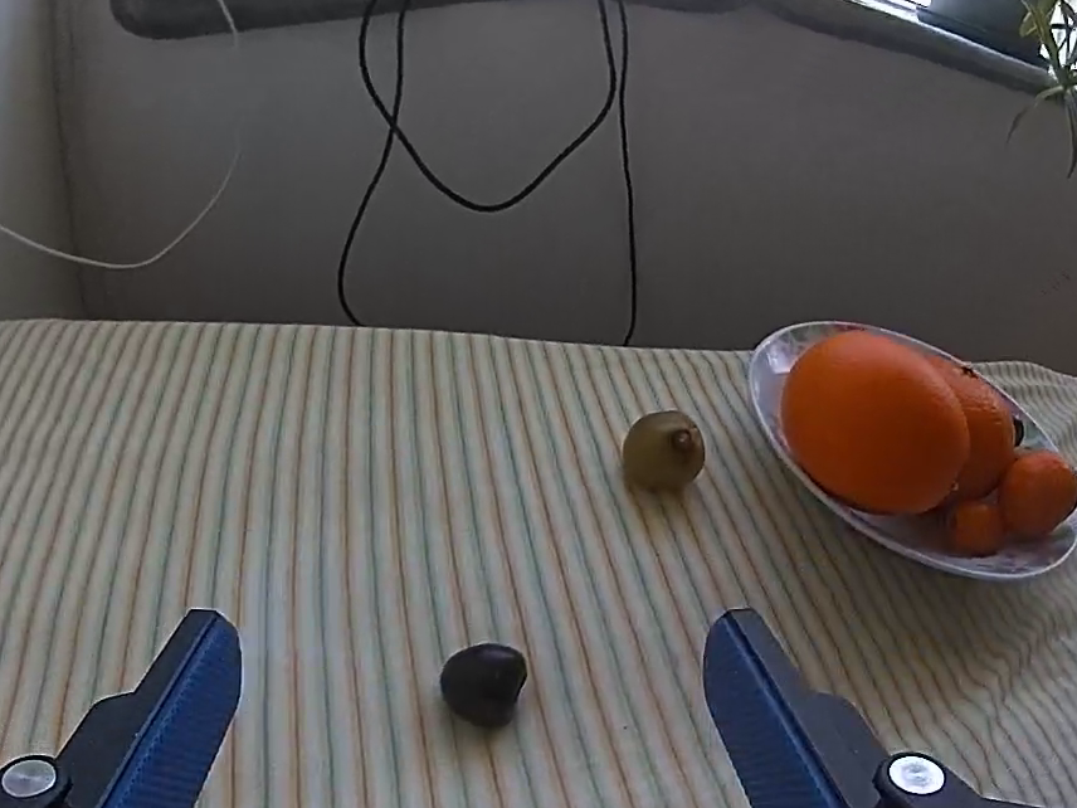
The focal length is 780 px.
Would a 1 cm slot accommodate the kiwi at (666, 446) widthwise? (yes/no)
no
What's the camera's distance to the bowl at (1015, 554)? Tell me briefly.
The bowl at (1015, 554) sits about 26.1 cm away.
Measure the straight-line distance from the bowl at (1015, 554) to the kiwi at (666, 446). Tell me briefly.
About 16.1 cm.
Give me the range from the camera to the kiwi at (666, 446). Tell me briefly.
Somewhere near 29.0 cm.
